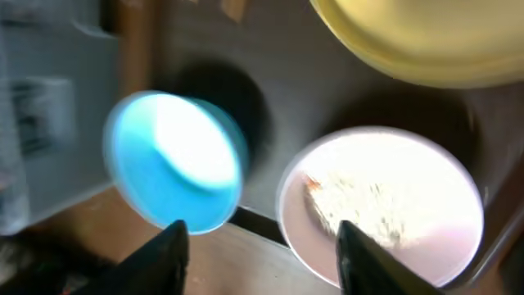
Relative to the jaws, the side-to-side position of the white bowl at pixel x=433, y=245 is 11.6 cm to the right.
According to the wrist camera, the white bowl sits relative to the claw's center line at 6.2 cm down.
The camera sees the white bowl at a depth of 17.6 cm.
